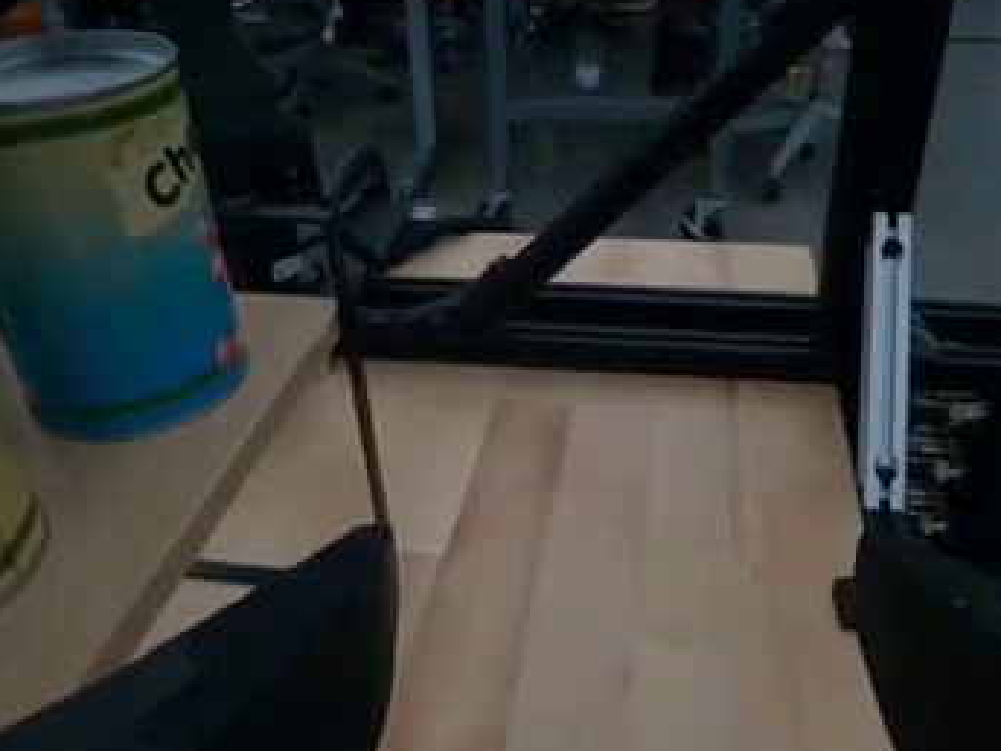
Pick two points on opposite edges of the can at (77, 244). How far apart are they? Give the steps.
Actual span ~ 11.5 cm
Opposite edges: (28, 40), (124, 439)
Span in the image = sqrt((124 - 28)**2 + (439 - 40)**2) = 410 px
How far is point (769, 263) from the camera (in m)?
0.684
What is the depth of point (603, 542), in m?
0.451
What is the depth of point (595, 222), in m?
0.519
